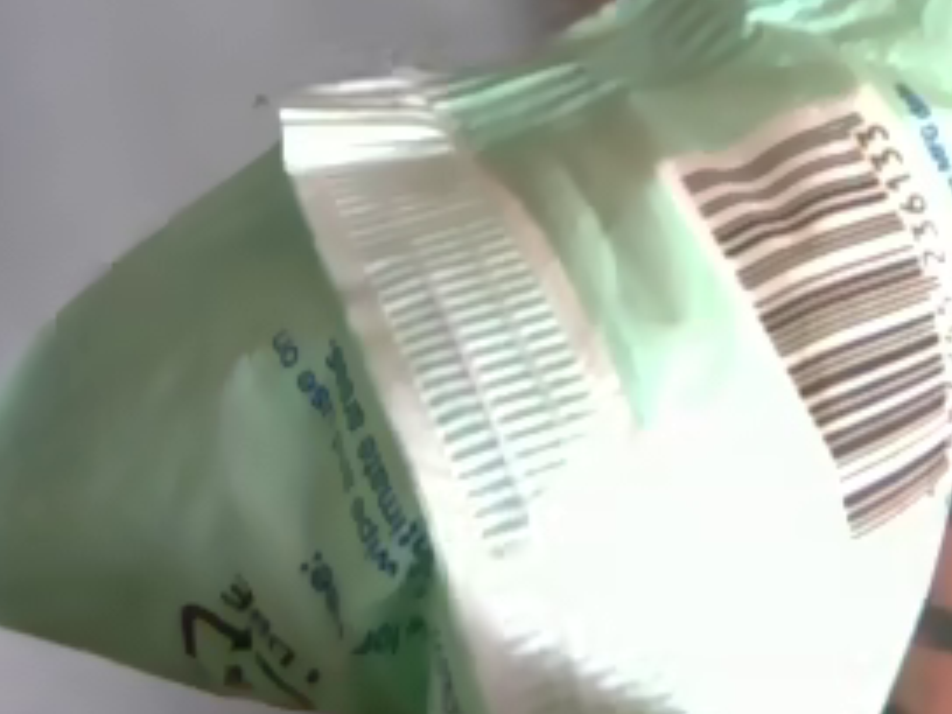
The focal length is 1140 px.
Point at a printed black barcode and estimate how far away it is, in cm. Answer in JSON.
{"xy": [799, 208], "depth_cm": 7.8}
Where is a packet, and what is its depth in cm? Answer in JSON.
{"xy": [456, 463], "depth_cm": 6.3}
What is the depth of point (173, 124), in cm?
26.4
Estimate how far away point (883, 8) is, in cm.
9.2
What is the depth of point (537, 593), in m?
0.062
